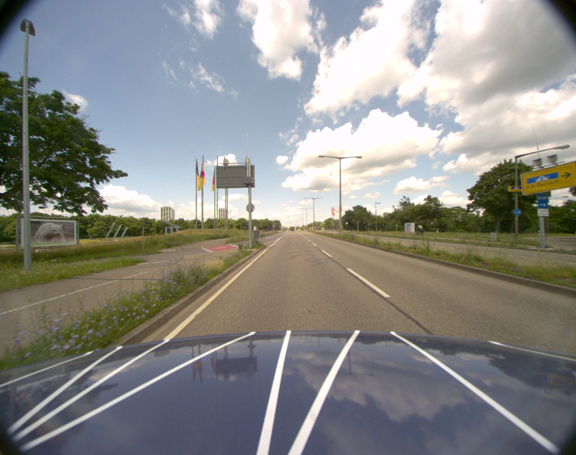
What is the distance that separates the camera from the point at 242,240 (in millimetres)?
28723

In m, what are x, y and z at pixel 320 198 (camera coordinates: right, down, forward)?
(9.17, -9.31, 59.25)

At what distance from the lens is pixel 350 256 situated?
10687 mm

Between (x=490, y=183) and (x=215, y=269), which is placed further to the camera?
(x=490, y=183)

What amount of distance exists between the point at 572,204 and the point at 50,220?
139968 mm

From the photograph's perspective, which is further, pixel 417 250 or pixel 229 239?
pixel 229 239

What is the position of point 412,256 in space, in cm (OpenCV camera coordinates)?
(560, 121, 916)

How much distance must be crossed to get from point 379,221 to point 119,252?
211ft

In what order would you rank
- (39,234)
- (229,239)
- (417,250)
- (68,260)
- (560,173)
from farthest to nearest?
(39,234), (229,239), (68,260), (560,173), (417,250)

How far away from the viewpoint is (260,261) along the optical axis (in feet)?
33.9

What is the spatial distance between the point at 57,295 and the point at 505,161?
199 feet

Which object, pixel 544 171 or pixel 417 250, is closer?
pixel 417 250

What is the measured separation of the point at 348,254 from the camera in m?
11.5

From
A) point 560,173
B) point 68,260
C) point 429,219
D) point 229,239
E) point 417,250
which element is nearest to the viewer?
point 417,250

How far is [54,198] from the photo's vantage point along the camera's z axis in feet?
43.6

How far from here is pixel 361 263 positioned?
885 centimetres

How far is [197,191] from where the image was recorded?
2101 inches

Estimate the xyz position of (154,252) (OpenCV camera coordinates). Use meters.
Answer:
(-11.51, 1.92, 17.31)

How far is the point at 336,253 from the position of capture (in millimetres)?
12260

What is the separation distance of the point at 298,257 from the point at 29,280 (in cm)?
954

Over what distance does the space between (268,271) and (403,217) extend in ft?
211

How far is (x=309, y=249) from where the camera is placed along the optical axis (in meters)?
14.5

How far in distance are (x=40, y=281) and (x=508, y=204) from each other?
58718 mm
